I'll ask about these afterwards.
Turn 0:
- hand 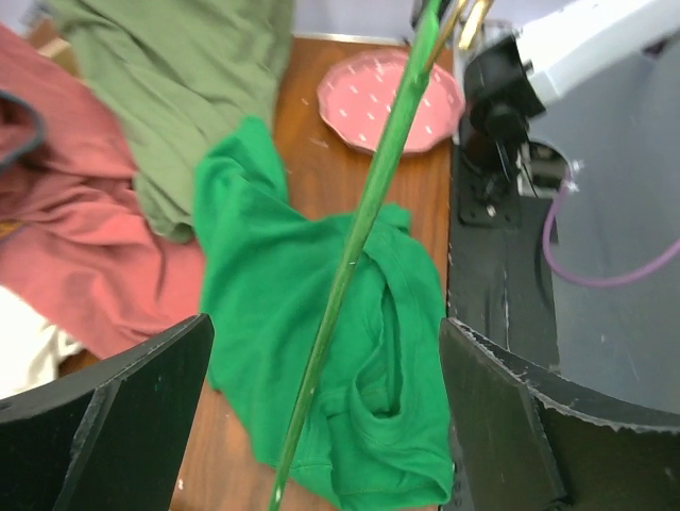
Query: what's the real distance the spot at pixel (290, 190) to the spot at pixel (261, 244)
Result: About 12.4cm
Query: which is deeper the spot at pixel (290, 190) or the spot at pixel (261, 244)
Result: The spot at pixel (290, 190)
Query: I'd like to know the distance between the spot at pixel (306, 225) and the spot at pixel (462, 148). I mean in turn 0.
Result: About 23.1cm
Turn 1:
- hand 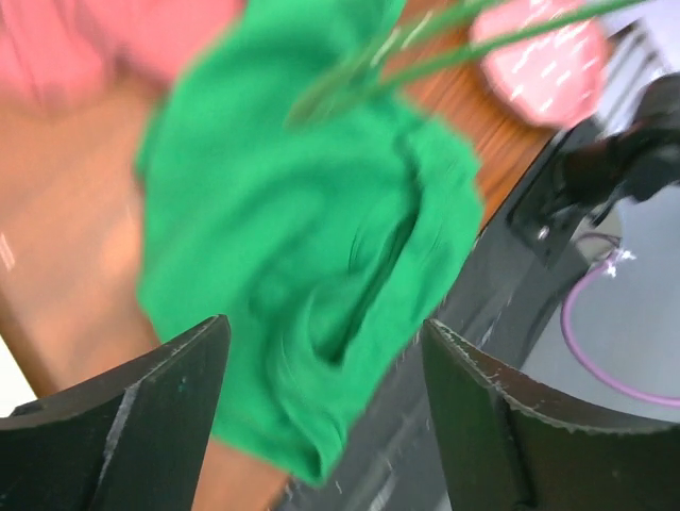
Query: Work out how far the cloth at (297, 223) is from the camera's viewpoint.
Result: About 28.0cm
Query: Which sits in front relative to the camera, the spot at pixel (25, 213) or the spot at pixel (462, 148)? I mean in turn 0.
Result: The spot at pixel (25, 213)
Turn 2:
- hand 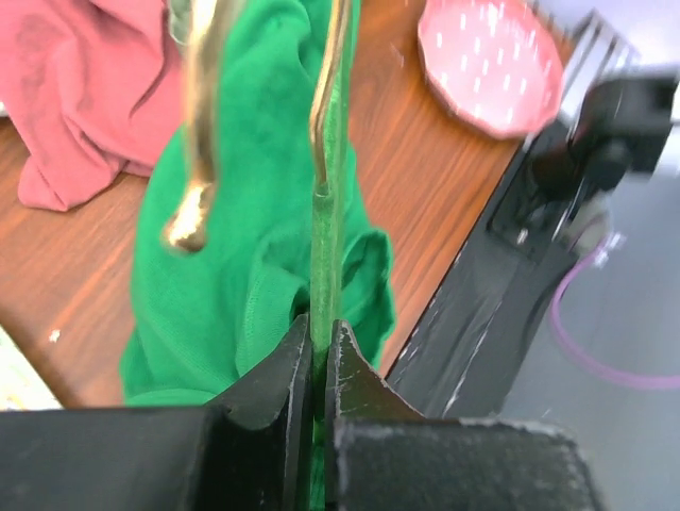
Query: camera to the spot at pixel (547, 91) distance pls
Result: About 50.4cm
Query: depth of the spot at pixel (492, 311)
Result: About 41.1cm
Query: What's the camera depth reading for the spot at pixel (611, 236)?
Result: About 48.7cm
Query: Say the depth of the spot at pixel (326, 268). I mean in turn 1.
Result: About 30.7cm
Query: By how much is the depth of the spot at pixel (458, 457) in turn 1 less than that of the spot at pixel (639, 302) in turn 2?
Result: 37.4cm
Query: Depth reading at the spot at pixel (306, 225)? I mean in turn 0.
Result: About 44.8cm
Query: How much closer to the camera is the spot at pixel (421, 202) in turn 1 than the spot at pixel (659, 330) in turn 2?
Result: 15.2cm
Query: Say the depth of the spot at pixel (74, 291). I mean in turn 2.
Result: About 30.4cm
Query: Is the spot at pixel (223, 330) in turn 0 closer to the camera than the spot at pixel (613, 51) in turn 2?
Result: Yes
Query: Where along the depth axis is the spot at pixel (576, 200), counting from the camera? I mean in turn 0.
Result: About 49.8cm
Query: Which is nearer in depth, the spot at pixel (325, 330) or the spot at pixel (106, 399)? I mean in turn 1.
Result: The spot at pixel (106, 399)
